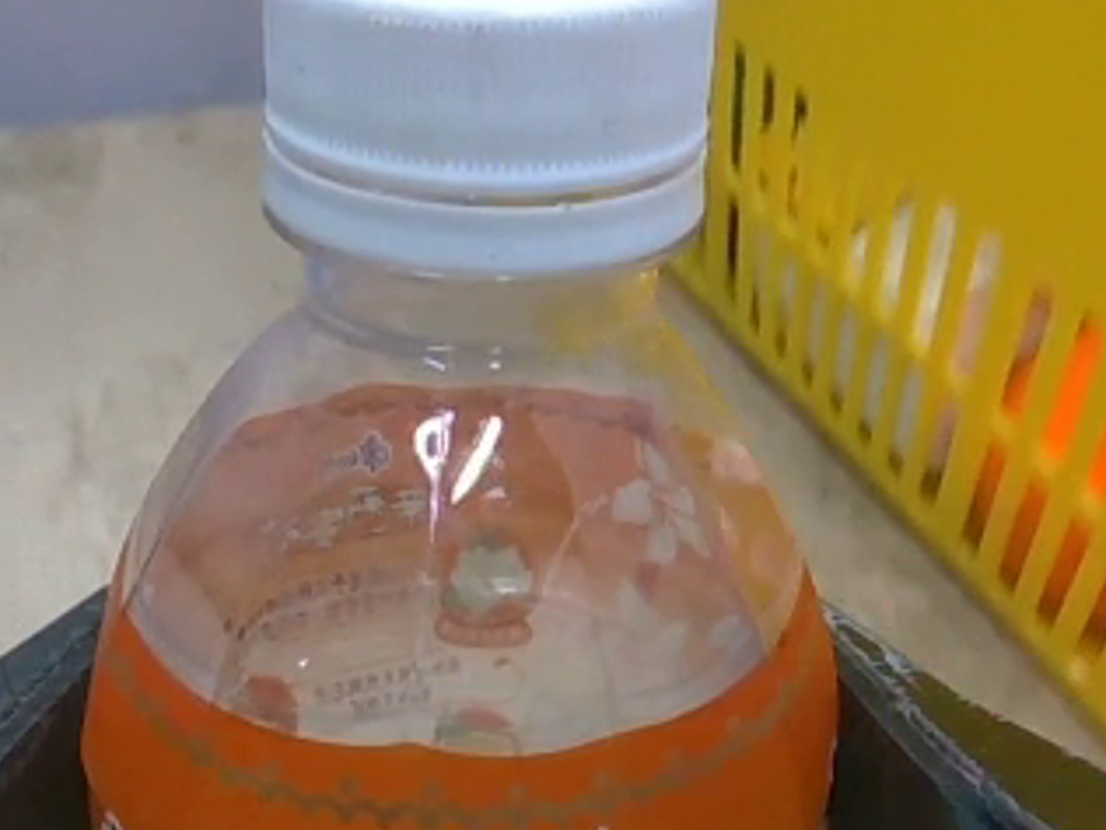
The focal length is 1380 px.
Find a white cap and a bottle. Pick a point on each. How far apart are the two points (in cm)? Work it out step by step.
White cap: pixel (488, 71), depth ≈ 9.0 cm
Bottle: pixel (463, 695), depth ≈ 9.8 cm
Gap across the image ≈ 4.2 cm
Depth gap = 9.8 − 9.0 = 0.8 cm
Total distance = √(gap across the image² + depth gap²) = √(4.2² + 0.8²) = 4.3 cm
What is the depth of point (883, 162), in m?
0.336
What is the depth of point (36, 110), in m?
0.597
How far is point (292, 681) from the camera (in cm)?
10.0
